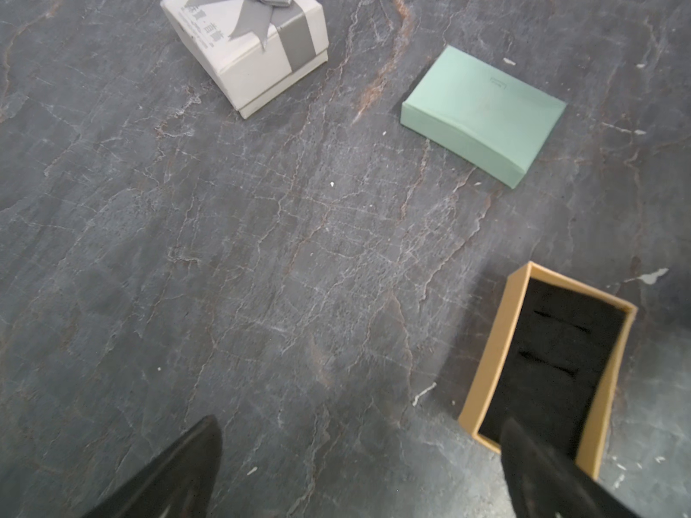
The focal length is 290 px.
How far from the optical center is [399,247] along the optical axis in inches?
6.54

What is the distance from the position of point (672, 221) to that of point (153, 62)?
0.354 meters

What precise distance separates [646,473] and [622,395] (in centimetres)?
3.1

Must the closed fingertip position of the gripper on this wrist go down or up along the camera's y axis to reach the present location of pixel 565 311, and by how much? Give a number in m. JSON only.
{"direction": "up", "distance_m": 0.028}

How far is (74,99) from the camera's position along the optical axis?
0.741 feet

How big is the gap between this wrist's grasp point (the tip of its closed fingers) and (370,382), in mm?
55

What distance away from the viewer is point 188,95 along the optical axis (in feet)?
0.702

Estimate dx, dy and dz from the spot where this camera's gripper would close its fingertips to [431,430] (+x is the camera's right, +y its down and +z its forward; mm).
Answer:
(37, 28, 45)

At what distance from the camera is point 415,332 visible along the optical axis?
0.153 metres

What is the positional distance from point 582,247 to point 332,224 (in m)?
0.141

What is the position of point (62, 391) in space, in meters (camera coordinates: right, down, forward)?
(-0.154, 0.068, 0.168)

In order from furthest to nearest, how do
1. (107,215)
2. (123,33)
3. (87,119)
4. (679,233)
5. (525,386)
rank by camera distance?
1. (123,33)
2. (87,119)
3. (107,215)
4. (679,233)
5. (525,386)

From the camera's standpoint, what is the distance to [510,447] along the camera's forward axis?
0.283 feet

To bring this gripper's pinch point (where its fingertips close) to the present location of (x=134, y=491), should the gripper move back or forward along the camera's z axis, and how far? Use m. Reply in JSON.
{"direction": "back", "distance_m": 0.029}

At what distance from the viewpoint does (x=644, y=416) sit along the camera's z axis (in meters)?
0.130

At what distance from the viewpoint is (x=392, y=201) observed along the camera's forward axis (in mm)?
175

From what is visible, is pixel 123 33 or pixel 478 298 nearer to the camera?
pixel 478 298

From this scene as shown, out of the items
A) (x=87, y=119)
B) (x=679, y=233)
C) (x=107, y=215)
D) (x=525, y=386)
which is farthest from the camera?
(x=87, y=119)

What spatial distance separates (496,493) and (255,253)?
6.61 inches

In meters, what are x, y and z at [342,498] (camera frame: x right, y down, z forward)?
(-0.001, 0.106, 0.137)

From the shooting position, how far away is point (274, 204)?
183 millimetres

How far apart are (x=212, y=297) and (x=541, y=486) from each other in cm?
16.5

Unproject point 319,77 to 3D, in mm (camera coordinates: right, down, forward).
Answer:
(-17, -120, 206)

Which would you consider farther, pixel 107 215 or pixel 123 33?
pixel 123 33

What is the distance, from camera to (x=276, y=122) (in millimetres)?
200

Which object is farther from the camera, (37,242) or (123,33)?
(123,33)

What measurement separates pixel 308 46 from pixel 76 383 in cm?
23.0
